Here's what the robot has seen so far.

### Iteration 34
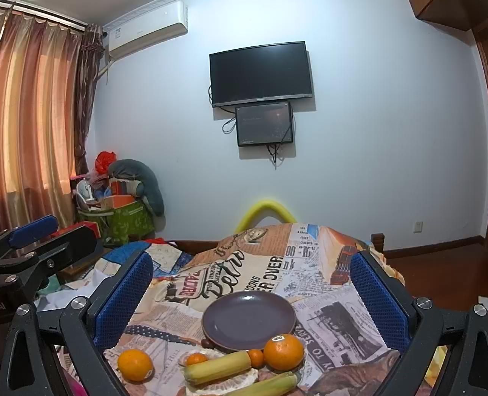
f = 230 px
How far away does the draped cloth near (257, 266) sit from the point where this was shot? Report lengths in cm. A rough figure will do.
Around 72 centimetres
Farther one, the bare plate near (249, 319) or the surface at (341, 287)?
The surface at (341, 287)
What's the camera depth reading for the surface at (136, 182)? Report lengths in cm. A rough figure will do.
Around 177 centimetres
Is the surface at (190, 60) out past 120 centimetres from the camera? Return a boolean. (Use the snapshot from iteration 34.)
True
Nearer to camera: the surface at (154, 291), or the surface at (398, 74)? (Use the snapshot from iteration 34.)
The surface at (154, 291)

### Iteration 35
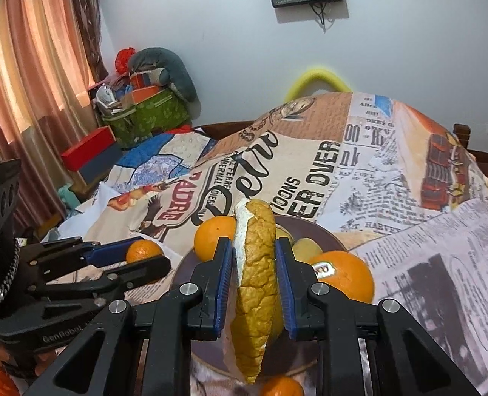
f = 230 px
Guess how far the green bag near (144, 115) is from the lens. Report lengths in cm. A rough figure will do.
Around 137 centimetres
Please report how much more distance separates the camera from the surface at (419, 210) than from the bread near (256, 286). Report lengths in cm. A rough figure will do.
Around 15 centimetres

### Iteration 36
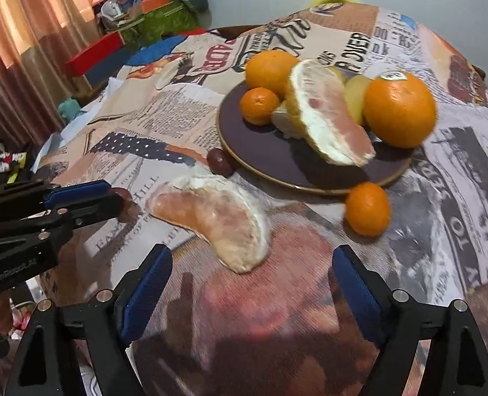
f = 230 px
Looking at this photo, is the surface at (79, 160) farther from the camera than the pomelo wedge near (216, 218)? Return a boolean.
True
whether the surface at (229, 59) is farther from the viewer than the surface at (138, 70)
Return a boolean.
False
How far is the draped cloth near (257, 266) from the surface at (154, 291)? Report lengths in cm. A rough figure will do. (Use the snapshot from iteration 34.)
Around 33 centimetres
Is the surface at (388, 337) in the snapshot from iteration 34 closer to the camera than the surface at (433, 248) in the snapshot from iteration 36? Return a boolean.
True
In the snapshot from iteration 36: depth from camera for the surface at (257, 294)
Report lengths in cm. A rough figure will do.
Around 13 centimetres
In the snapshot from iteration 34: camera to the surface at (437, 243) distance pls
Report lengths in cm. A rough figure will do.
Around 151 centimetres
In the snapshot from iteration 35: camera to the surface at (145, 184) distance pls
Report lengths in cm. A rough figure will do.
Around 86 centimetres
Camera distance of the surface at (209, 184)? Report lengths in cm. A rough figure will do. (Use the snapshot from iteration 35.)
Around 41 centimetres
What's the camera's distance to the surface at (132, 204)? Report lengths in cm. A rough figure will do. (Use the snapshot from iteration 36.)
Around 18 centimetres
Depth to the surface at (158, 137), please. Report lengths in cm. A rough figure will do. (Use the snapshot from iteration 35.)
Around 107 centimetres
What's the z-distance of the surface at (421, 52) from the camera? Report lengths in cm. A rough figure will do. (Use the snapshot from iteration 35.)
Around 81 centimetres
